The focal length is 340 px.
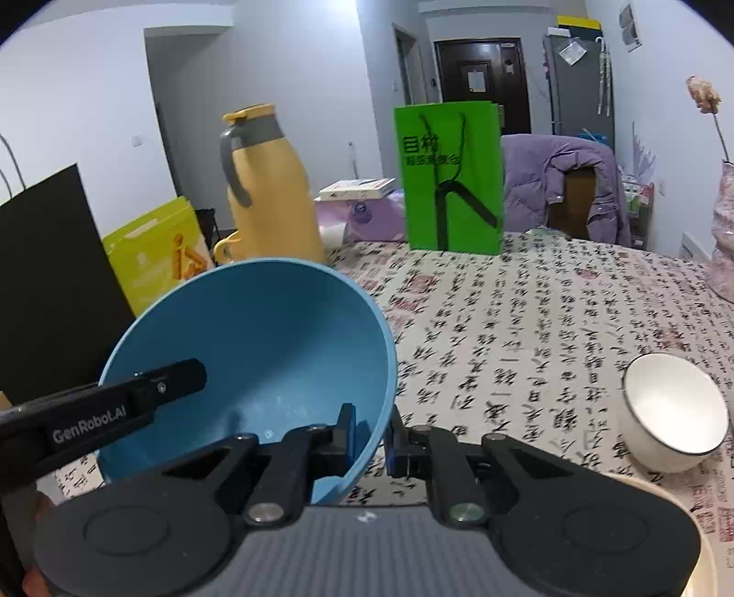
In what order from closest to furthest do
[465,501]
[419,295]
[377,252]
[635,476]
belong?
[465,501], [635,476], [419,295], [377,252]

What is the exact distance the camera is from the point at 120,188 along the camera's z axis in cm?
192.1

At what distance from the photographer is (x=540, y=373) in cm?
33.3

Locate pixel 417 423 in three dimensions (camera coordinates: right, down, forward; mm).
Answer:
(46, 85, 311)

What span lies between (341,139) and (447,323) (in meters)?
2.824

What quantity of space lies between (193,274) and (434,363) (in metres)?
0.484

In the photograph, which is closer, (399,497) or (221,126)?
(399,497)

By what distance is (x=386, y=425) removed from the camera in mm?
112

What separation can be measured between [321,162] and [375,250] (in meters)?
2.637

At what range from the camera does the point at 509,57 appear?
313.7 cm

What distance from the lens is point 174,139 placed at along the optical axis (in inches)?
130.53

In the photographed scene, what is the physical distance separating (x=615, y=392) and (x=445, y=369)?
19.4 centimetres

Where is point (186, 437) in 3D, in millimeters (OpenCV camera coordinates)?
(-100, 58, 163)

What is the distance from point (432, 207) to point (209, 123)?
3.758 metres

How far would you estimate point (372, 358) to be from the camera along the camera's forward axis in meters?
0.156

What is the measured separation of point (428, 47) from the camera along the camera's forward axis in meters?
3.333

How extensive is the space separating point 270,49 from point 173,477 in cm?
361.2

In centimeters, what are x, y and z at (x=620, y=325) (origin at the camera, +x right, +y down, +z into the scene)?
(34.0, -0.9, 36.9)

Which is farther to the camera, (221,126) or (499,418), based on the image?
(221,126)

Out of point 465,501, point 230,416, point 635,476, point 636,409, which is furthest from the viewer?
point 636,409

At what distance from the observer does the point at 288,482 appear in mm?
67

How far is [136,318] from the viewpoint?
1.537ft
